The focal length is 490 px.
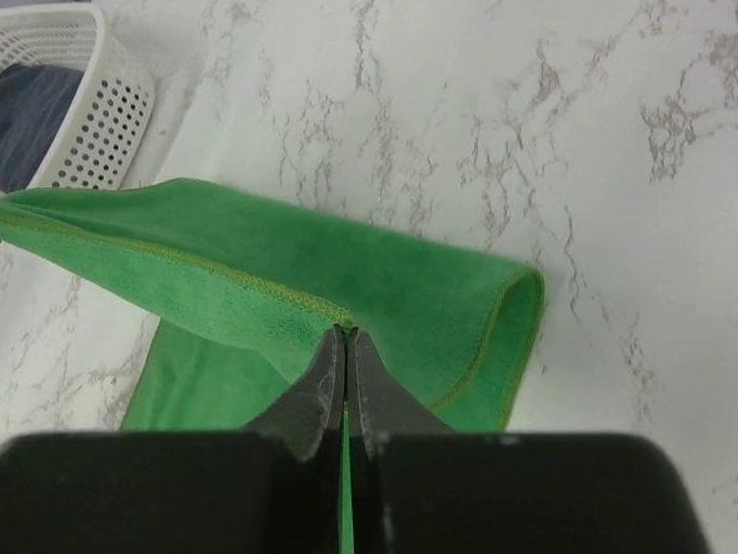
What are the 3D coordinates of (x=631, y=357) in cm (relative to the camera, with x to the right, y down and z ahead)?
(13.5, 4.1, 25.5)

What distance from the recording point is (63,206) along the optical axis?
28.6 centimetres

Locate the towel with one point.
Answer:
(283, 289)

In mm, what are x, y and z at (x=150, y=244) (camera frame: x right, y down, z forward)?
(-106, -16, 234)

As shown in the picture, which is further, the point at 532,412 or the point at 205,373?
the point at 205,373

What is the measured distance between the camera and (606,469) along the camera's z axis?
0.109ft

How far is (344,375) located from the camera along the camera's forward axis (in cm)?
11.1

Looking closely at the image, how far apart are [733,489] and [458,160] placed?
230 mm

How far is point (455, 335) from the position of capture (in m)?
0.27

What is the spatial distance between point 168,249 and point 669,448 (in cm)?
25.6

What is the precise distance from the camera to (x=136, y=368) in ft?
1.37

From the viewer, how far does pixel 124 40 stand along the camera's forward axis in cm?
58.7

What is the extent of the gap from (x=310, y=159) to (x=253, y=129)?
0.08m

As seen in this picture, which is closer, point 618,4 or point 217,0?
point 618,4

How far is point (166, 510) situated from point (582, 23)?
37.3 cm

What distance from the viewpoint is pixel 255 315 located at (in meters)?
0.19

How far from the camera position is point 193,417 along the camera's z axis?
372 millimetres

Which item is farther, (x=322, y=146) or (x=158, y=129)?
(x=158, y=129)
